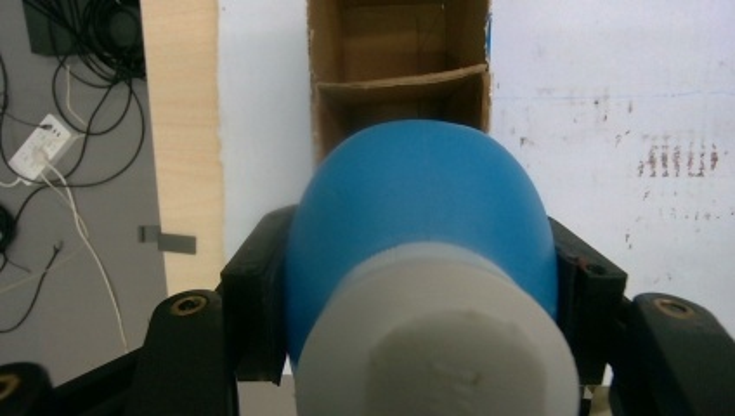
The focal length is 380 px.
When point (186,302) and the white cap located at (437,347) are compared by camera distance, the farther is point (186,302).
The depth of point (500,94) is 0.360 meters.
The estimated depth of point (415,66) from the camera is 0.359 meters.
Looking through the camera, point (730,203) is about 0.362 meters away.
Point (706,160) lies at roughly 0.358 meters from the camera.
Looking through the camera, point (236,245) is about 0.417 meters away.
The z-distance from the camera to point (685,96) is 0.351 meters.
